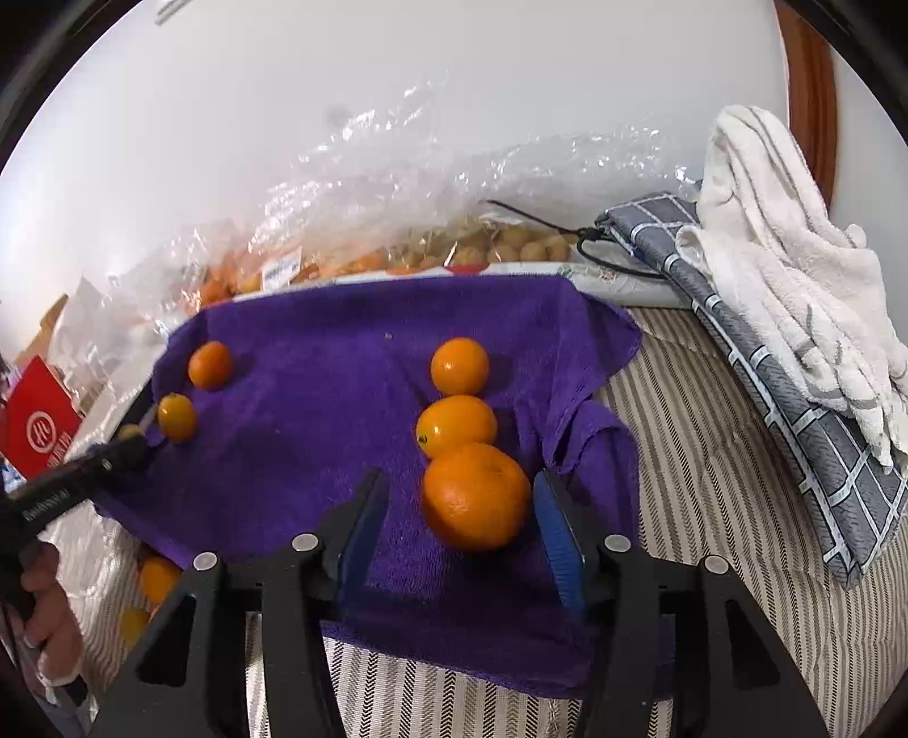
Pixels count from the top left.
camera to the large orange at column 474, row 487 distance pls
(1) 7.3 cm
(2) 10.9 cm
2
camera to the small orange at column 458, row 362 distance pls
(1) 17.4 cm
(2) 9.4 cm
1
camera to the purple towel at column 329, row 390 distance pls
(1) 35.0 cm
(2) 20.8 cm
2
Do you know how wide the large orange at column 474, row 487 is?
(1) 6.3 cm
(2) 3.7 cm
2
